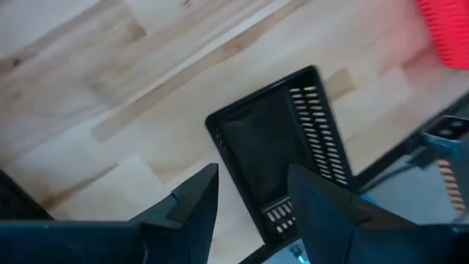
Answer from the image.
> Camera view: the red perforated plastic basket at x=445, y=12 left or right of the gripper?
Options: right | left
right
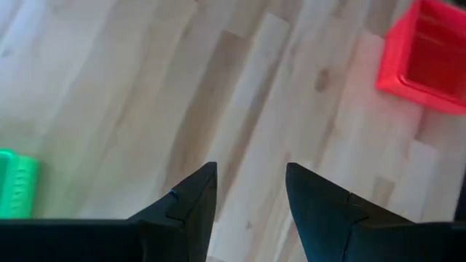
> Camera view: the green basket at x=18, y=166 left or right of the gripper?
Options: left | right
left
